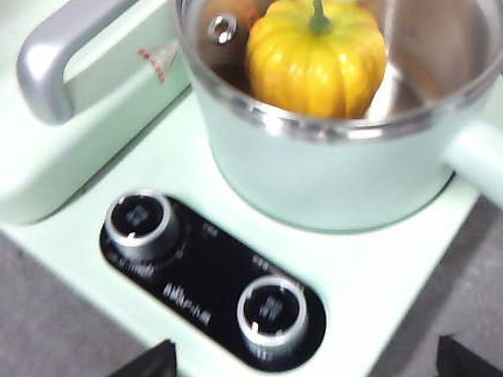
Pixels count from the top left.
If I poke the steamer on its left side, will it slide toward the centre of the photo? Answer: no
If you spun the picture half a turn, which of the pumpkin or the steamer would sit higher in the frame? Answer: the steamer
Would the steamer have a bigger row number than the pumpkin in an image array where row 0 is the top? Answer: yes
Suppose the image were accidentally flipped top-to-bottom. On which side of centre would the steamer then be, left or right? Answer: right
